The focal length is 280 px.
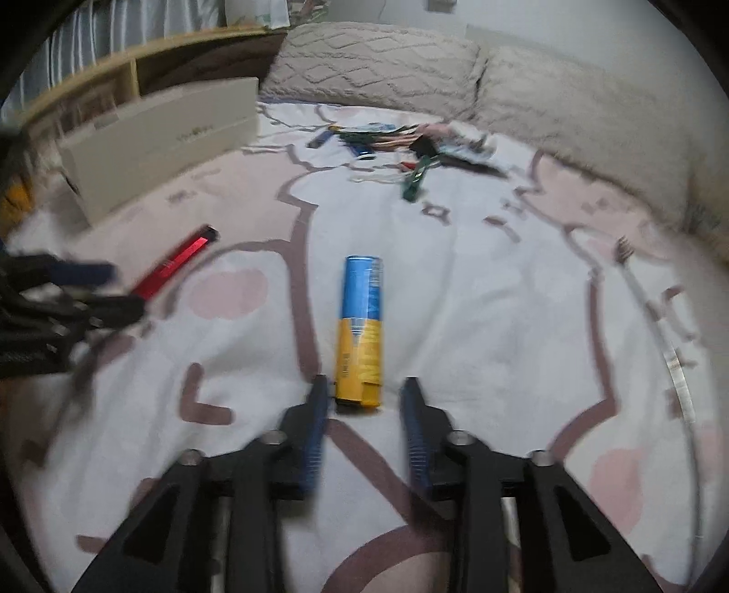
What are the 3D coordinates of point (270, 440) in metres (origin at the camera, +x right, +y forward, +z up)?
(-0.028, 0.074, -0.037)

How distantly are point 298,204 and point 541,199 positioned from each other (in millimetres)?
272

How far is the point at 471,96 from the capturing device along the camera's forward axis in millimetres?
520

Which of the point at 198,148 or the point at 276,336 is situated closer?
the point at 276,336

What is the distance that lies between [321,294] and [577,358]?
143 mm

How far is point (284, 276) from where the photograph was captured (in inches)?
5.78

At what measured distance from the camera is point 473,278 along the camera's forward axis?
0.514ft

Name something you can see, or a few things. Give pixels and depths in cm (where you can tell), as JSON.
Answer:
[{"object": "green clip", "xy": [414, 180], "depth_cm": 21.9}, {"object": "blue-and-yellow lighter", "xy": [360, 328], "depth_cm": 12.1}, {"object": "fork", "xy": [642, 300]}, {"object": "white open box", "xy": [173, 132], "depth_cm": 23.9}]

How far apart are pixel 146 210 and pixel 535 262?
357mm

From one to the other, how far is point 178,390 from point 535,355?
6.57 inches

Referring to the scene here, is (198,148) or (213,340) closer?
(213,340)

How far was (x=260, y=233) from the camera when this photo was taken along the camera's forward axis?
0.572ft

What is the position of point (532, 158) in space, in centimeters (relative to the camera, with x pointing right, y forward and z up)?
(25.0, 32.4, 23.5)

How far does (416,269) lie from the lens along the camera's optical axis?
158mm

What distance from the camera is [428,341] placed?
12.7cm

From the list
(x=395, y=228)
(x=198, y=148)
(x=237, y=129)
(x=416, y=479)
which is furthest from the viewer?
(x=237, y=129)

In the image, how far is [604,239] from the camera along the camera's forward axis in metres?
0.220

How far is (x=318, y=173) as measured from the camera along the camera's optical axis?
0.250 metres
